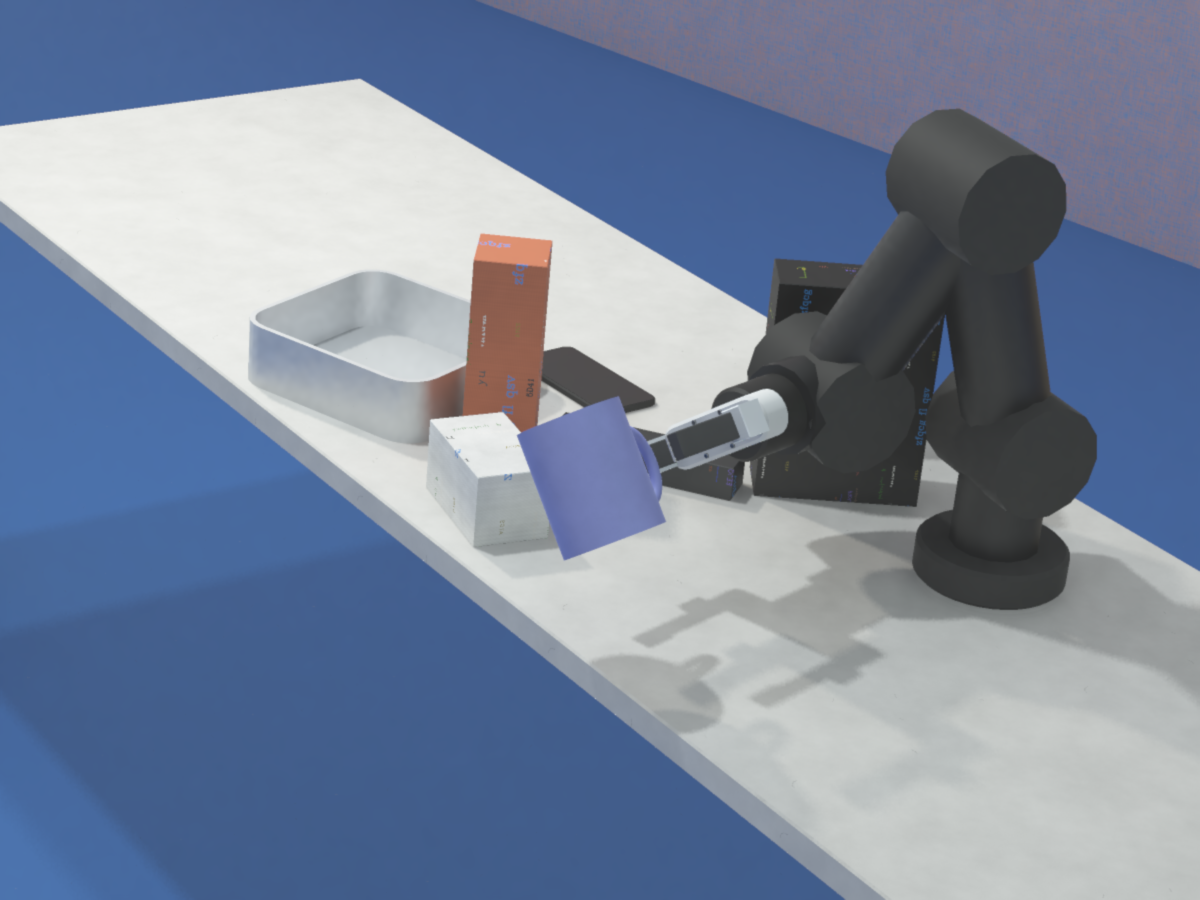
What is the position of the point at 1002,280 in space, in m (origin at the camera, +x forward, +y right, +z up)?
(2.391, 0.343, 0.145)

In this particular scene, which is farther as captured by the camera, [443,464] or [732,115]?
[732,115]

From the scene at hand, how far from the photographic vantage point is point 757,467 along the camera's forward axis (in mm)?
2680

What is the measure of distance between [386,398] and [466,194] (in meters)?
0.70

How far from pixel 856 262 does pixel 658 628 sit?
3.09 meters

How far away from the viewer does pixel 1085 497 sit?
15.052ft

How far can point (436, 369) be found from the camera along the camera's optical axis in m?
2.89

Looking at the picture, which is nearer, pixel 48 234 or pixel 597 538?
pixel 597 538

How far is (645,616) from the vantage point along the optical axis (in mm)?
2459

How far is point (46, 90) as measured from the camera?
597.0cm

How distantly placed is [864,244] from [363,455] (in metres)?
2.98

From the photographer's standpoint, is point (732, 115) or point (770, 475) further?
point (732, 115)

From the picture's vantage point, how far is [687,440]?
2.31 metres

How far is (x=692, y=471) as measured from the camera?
2.68 metres

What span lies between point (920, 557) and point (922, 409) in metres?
0.17

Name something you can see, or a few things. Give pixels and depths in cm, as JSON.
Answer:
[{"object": "bin", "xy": [371, 336], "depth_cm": 295.4}]

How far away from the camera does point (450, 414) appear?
2.76 m

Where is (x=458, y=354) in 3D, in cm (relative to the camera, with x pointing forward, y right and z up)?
(292.8, -14.8, 10.0)
